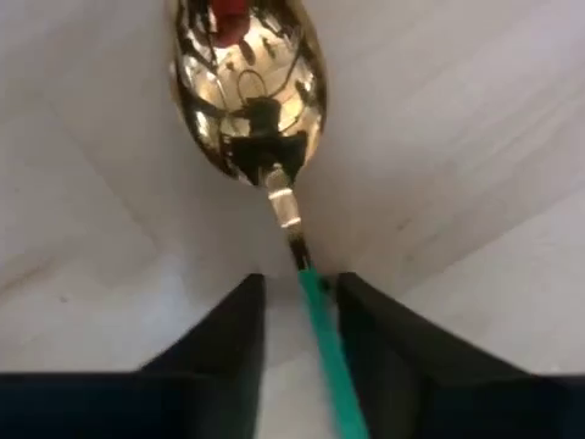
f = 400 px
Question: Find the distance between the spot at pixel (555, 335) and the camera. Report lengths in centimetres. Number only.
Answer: 11.1

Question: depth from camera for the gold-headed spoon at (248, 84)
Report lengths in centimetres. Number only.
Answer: 7.5

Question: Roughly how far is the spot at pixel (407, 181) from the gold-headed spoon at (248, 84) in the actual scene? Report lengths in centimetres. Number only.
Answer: 4.4

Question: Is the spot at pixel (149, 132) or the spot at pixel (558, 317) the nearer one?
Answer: spot at pixel (149, 132)

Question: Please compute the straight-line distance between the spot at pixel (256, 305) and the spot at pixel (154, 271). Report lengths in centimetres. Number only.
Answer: 2.9

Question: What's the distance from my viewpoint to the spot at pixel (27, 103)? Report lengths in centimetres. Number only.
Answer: 8.1

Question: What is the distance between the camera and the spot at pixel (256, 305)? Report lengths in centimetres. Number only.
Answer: 8.4

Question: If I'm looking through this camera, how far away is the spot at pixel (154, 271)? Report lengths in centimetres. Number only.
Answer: 9.4

